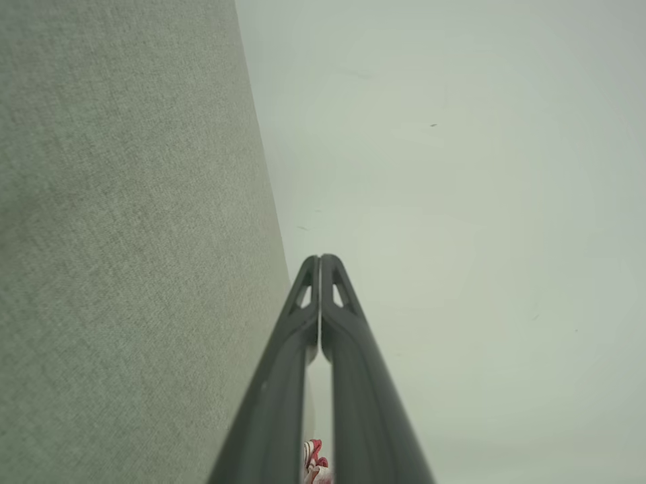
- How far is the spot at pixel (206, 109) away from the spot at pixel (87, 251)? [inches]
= 7.1
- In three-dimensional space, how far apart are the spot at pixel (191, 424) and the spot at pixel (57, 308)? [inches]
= 5.6
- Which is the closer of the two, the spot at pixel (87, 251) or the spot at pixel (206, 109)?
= spot at pixel (87, 251)
